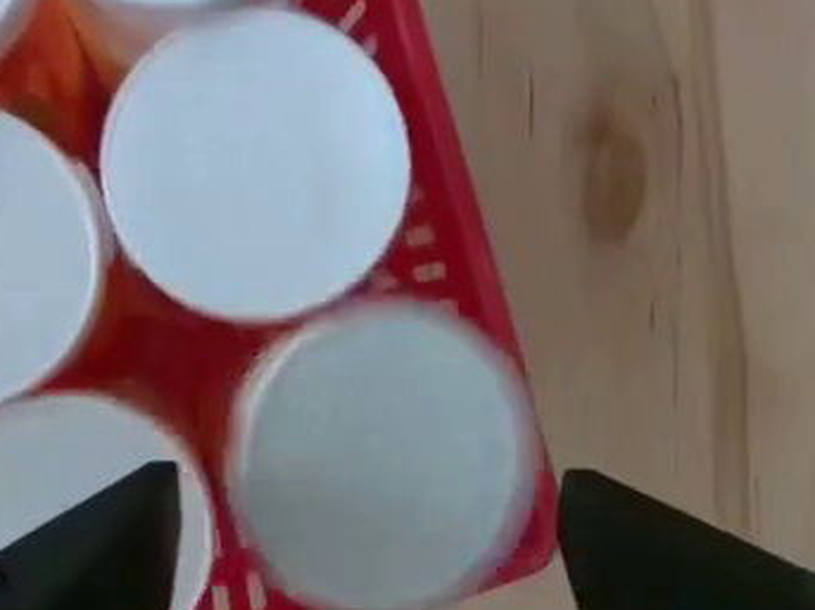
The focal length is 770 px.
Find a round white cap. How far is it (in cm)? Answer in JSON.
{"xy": [383, 461], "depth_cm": 11.4}
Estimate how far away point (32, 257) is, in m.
0.110
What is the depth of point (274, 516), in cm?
11.3
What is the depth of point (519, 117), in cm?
18.7
